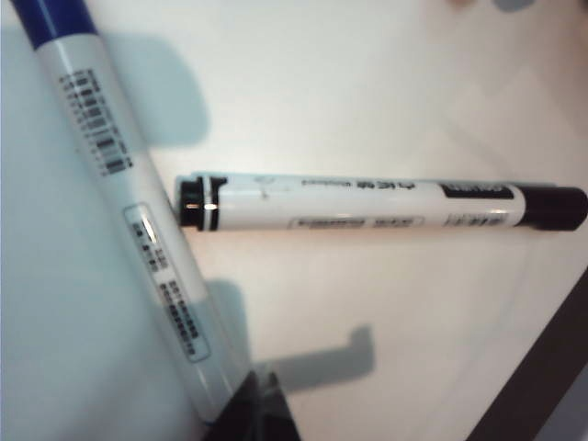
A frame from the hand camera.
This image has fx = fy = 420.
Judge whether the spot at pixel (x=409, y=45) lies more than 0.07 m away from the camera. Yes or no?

yes

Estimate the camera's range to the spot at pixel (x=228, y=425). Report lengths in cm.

7.8 cm

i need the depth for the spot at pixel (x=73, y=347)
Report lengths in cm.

11.7 cm

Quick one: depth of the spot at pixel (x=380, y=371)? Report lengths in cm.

15.1 cm

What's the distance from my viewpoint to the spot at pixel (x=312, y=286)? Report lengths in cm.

13.8 cm

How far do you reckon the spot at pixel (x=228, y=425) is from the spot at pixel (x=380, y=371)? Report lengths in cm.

8.6 cm

